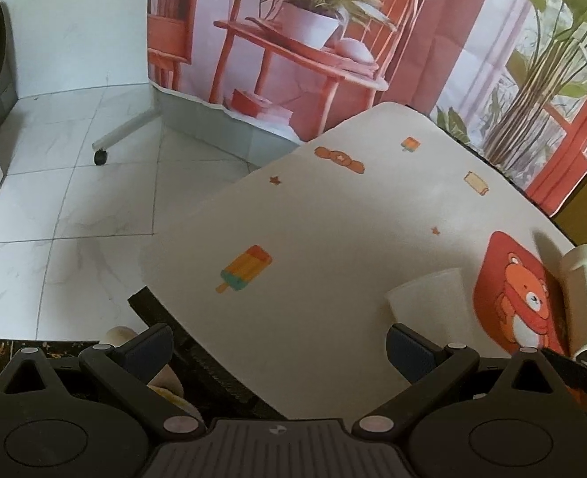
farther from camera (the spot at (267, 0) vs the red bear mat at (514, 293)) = spot at (267, 0)
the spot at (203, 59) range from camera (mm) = 794
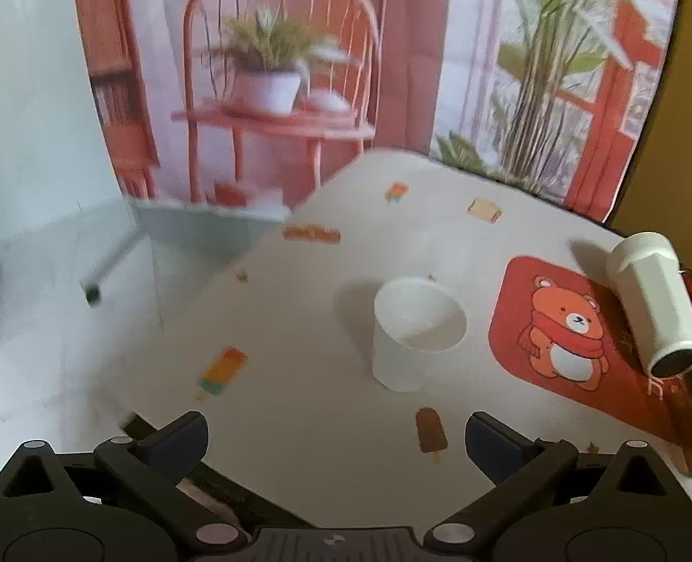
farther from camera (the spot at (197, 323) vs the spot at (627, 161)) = spot at (627, 161)
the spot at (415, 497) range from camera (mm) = 233
